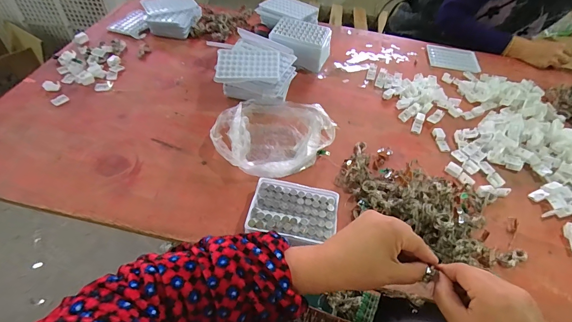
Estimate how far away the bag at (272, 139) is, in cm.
58.0
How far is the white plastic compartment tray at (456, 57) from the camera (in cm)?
84.1
